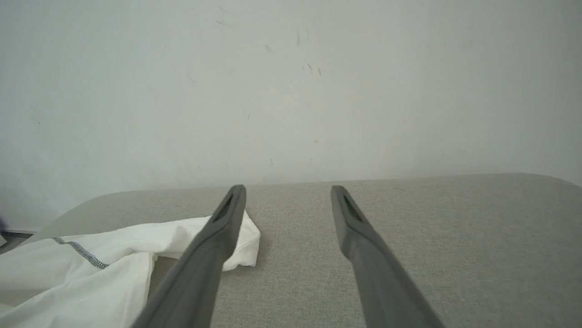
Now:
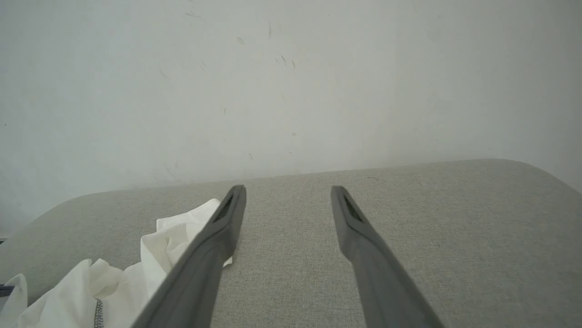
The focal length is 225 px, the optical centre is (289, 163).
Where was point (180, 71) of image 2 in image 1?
[207, 77]
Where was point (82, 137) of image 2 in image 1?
[110, 137]
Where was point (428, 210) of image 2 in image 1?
[461, 225]
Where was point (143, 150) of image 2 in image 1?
[168, 152]
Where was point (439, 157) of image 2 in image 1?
[466, 170]
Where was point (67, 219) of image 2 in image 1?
[94, 216]
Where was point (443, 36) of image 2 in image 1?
[475, 46]
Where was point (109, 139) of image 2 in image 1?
[136, 140]
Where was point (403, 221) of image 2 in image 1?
[434, 236]
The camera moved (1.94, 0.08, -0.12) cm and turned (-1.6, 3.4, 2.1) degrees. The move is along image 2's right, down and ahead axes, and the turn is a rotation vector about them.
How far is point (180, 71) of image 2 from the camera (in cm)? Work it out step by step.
Same point in image 1: (207, 77)
Lens distortion: small
With the camera's turn undone = (207, 77) rotated by (1.6, -3.4, -2.1) degrees = (187, 71)
Disparity in x = 187 - 180 = 7 px, too small to triangulate
Depth by eye ≈ 50.1 cm
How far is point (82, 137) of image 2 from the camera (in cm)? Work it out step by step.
Same point in image 1: (110, 137)
Lens distortion: too large to triangulate
Depth by eye ≈ 64.1 cm
